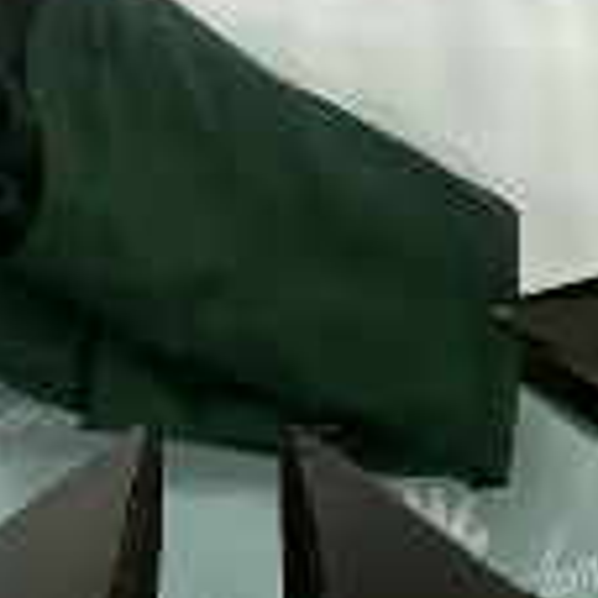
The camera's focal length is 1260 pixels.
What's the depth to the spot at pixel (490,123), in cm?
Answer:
72.2 centimeters
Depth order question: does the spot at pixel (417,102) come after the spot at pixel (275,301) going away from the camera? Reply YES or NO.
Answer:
YES
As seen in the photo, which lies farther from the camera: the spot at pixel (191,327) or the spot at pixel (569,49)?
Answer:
the spot at pixel (569,49)
